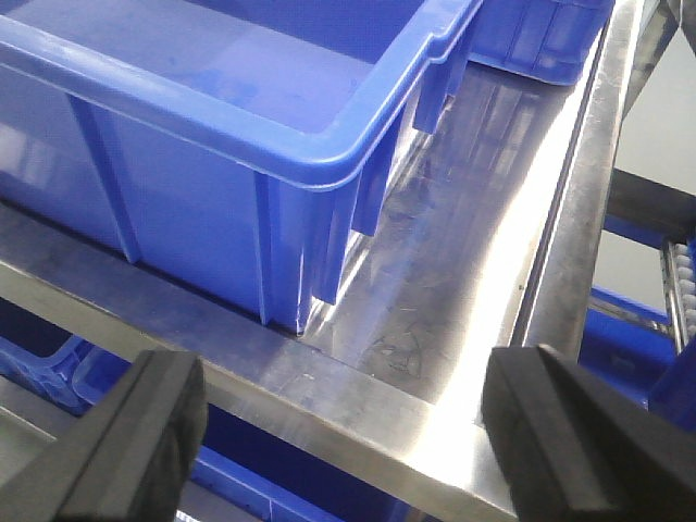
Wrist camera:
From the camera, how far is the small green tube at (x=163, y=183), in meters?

no small green tube in this image

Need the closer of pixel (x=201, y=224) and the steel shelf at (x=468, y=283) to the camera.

pixel (x=201, y=224)

